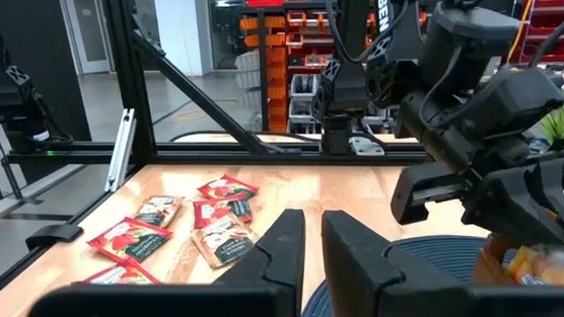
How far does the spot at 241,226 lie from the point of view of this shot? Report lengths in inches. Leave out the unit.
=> 15.9
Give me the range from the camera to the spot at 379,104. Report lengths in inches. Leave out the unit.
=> 15.1
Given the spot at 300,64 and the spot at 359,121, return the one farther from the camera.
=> spot at 300,64
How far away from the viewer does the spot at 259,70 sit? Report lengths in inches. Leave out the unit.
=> 96.3
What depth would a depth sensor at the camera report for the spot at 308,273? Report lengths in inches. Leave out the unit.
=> 13.2
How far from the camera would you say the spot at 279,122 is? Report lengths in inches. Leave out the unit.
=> 99.6
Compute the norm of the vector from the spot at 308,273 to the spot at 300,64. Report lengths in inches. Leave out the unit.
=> 81.8
